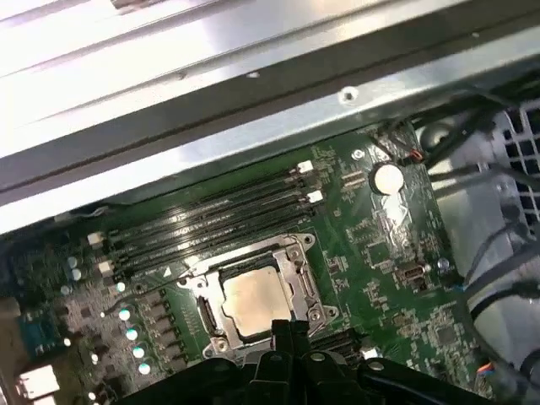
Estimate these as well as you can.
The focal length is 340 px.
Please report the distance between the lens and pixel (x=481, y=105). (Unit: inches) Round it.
9

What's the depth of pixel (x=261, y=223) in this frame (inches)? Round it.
9

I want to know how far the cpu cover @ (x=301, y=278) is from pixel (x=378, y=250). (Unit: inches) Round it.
2

